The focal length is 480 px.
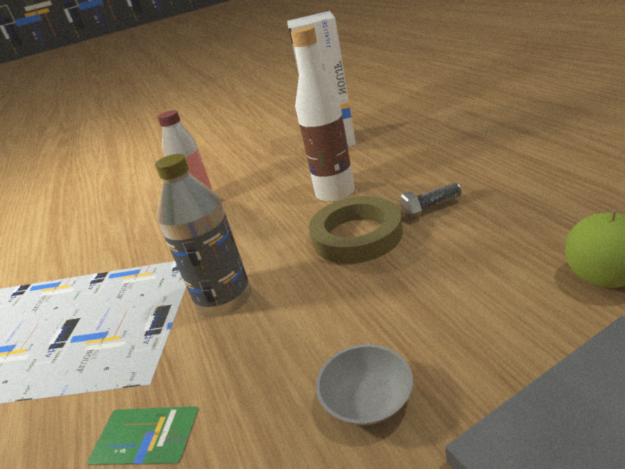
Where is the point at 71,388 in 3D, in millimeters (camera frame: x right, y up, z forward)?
(-243, -156, 488)

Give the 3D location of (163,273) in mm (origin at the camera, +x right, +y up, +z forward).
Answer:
(-194, -51, 632)

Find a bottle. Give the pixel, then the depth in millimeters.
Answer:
(200, 240), 484 millimeters

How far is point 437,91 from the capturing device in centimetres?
99.2

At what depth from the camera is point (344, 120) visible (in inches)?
32.46

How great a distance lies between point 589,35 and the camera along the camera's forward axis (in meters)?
1.10

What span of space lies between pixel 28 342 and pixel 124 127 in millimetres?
792

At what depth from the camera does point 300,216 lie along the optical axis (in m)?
0.68

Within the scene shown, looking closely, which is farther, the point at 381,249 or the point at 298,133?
the point at 298,133

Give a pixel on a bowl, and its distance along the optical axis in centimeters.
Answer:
[364,384], 41.6 centimeters

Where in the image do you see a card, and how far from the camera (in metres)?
(144,436), 0.421 metres

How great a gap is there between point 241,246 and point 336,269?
0.496 feet

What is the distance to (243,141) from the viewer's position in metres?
0.98

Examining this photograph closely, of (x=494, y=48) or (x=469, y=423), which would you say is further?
(x=494, y=48)

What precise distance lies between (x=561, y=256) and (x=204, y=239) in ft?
1.21

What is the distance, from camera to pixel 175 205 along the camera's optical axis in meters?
0.47

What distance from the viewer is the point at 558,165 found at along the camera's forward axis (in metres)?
0.66

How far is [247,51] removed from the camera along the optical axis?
1722mm

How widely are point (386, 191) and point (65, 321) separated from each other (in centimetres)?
45.1

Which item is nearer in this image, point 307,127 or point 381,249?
point 381,249
